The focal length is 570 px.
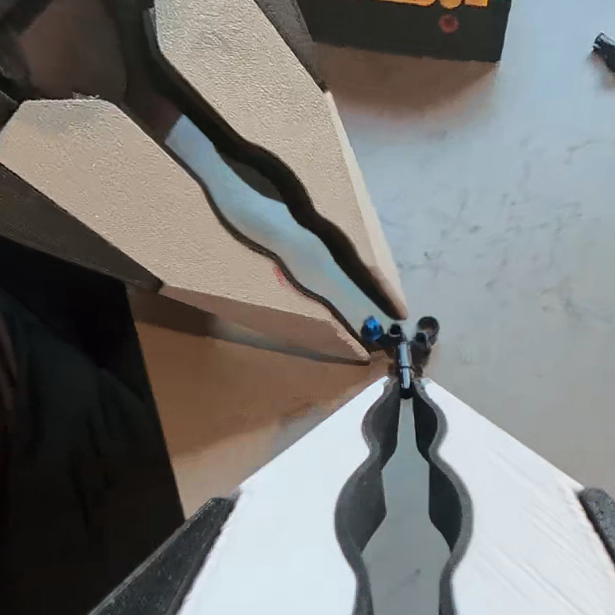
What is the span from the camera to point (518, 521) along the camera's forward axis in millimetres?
81

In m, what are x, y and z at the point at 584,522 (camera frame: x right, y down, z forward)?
(0.043, 0.033, 0.079)

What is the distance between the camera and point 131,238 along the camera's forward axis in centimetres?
14.8

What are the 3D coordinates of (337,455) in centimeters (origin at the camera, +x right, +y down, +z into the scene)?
(0.6, 2.8, 10.3)

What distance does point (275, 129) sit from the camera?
0.156 metres

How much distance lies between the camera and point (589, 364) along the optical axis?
0.175 meters

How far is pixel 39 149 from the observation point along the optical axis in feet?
0.464

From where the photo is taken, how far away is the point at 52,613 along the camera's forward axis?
0.254 metres

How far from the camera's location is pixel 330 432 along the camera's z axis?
0.111 metres

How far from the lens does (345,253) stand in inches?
6.70

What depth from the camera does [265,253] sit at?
0.157 m
